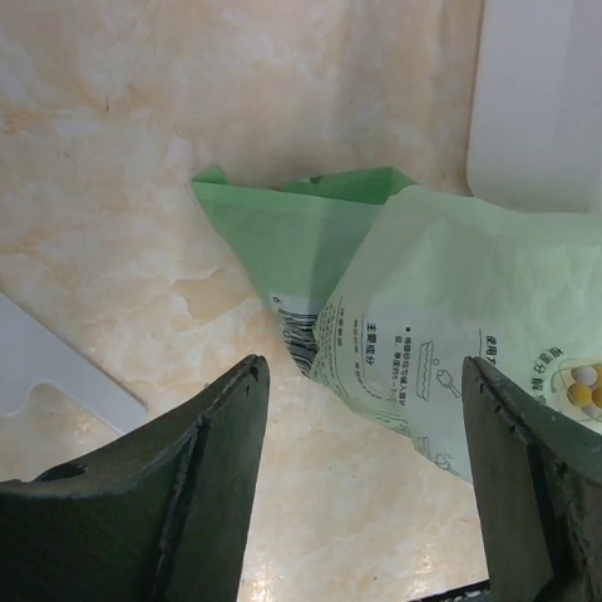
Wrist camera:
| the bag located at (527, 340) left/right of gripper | right |
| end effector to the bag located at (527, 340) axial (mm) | 33 |
